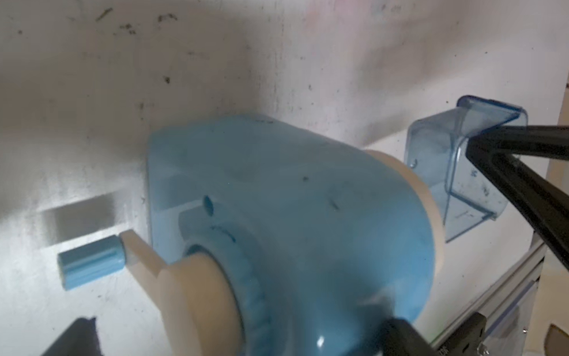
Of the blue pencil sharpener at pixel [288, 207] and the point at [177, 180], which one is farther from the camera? The point at [177, 180]
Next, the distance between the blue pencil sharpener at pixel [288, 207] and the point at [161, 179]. 5.3 cm
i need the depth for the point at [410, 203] 11.0 cm
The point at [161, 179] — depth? 12.6 cm
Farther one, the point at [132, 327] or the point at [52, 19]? The point at [132, 327]
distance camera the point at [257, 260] 9.0 cm
